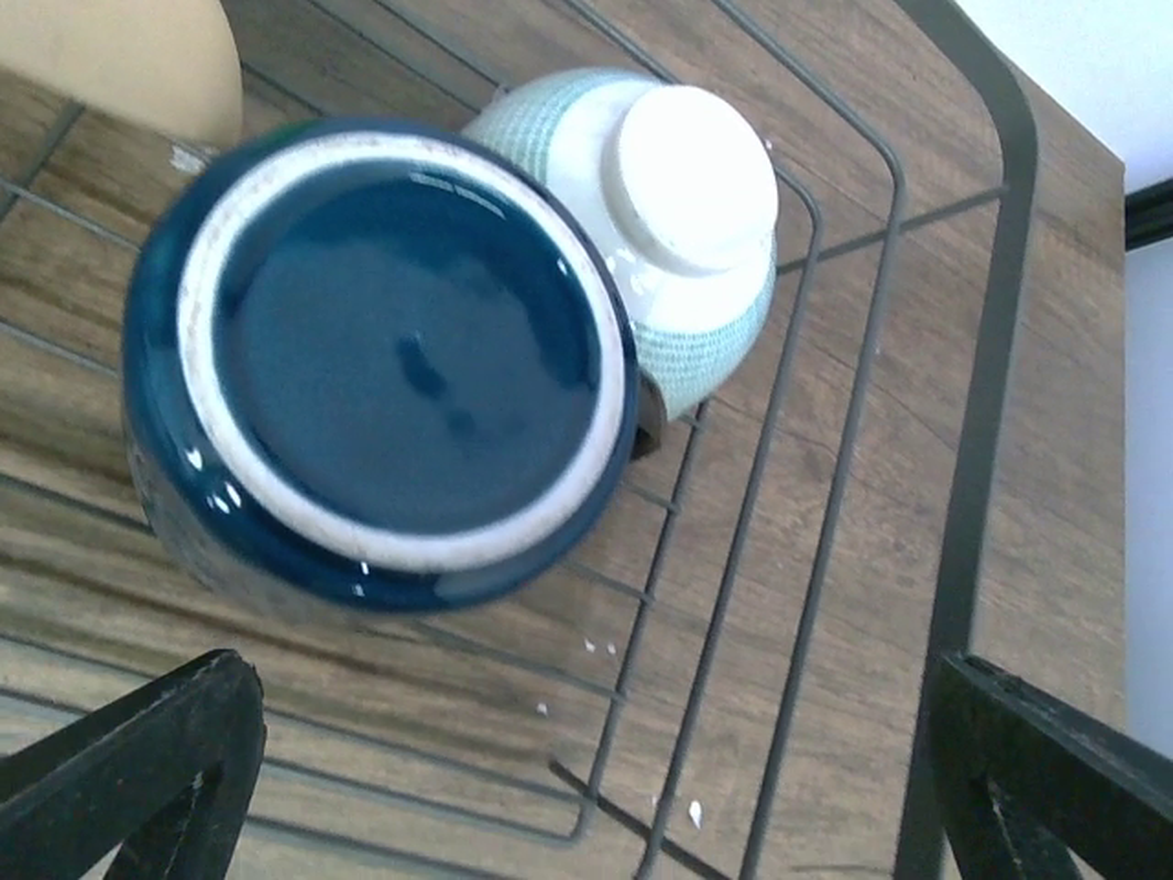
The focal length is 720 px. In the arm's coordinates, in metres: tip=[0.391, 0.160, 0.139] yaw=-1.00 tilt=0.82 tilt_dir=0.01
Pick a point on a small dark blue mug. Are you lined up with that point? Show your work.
Small dark blue mug: at (380, 374)
Spot straight below the gripper: (377, 647)
Offset right in the image ≈ -0.028 m
Offset up in the image ≈ 0.045 m
Image right, in the arm's axes = (cos(yaw), sin(yaw)) = (cos(-1.00), sin(-1.00)) = (0.540, -0.841)
Image up, in the arm's axes = (-sin(yaw), cos(yaw)) = (0.841, 0.540)
Move = offset right × image right + offset up × image up = -0.028 × (0.540, -0.841) + 0.045 × (0.841, 0.540) = (0.023, 0.048) m
New position = tip + move = (0.391, 0.160) + (0.023, 0.048) = (0.414, 0.208) m
Distance to move = √(0.023² + 0.048²) = 0.053 m
Lined up (within 0.02 m)? 0.053 ≥ 0.02, so no
